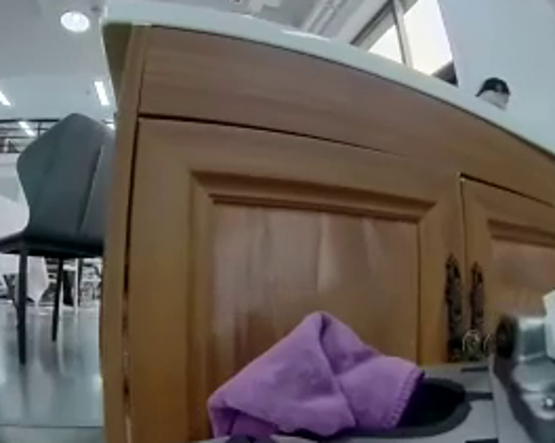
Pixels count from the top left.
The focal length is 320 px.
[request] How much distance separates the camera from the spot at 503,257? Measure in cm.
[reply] 30.6 centimetres
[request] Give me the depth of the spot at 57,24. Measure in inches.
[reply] 177.9 inches
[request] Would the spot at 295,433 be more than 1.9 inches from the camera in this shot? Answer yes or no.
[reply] yes
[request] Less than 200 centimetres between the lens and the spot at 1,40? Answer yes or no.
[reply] no
